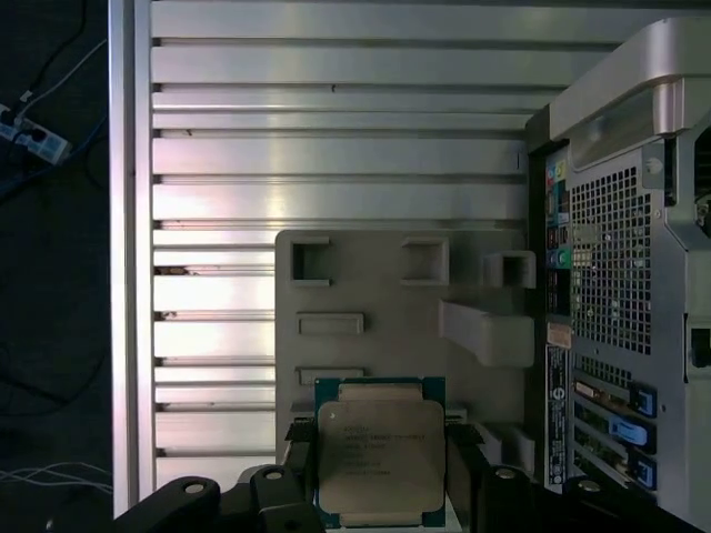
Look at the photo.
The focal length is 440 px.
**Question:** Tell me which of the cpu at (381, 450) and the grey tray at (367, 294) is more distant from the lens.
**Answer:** the grey tray

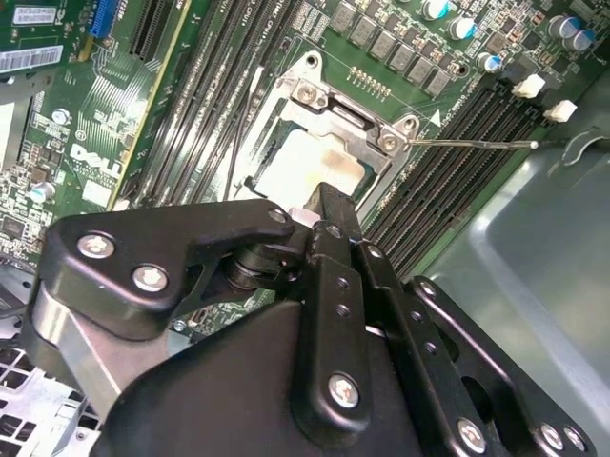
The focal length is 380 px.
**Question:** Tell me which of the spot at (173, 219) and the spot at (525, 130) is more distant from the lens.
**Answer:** the spot at (525, 130)

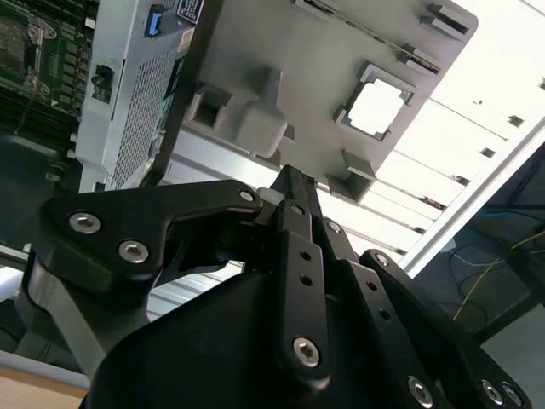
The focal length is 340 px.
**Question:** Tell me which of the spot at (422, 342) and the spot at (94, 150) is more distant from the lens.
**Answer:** the spot at (94, 150)

